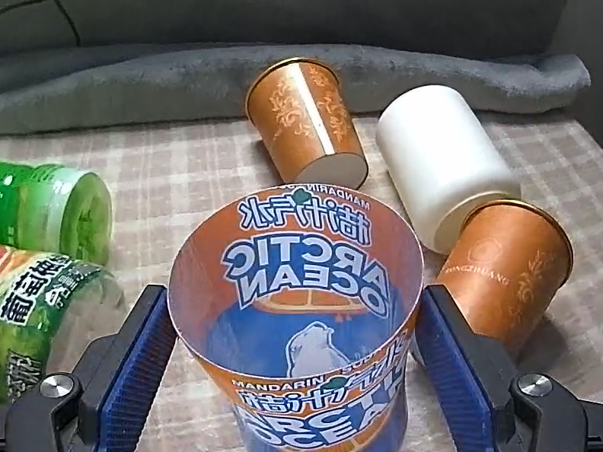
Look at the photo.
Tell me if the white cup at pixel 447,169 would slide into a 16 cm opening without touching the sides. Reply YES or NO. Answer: YES
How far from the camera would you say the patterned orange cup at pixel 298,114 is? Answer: 29.1 cm
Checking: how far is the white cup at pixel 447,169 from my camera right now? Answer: 25.6 cm
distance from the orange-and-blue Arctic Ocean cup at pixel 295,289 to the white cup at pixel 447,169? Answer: 14.4 cm
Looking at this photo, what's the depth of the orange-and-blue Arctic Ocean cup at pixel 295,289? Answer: 14.7 cm
